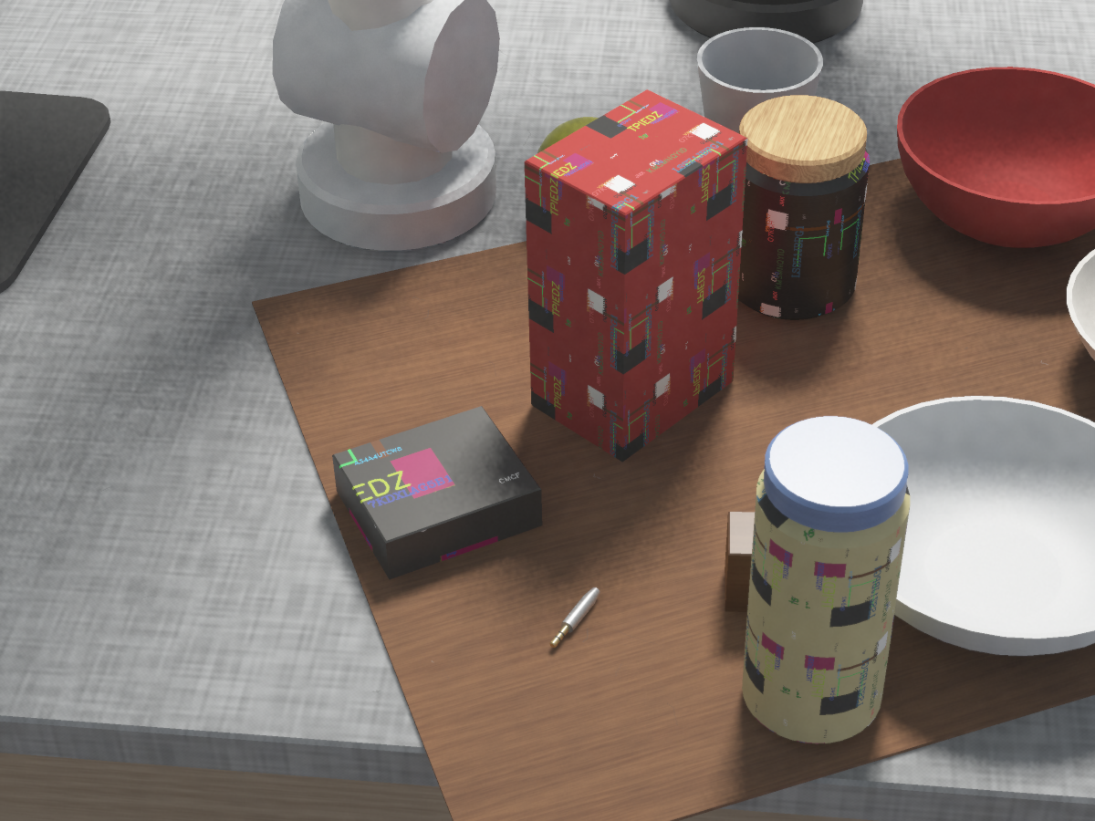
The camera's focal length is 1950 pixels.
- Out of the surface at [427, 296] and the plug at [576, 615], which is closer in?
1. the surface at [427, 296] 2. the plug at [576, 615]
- 2. the plug at [576, 615]
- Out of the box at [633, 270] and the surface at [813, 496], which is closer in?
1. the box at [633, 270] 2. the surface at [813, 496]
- 2. the surface at [813, 496]
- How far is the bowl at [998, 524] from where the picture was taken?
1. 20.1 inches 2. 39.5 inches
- 2. 39.5 inches
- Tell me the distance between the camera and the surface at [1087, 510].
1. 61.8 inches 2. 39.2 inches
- 2. 39.2 inches
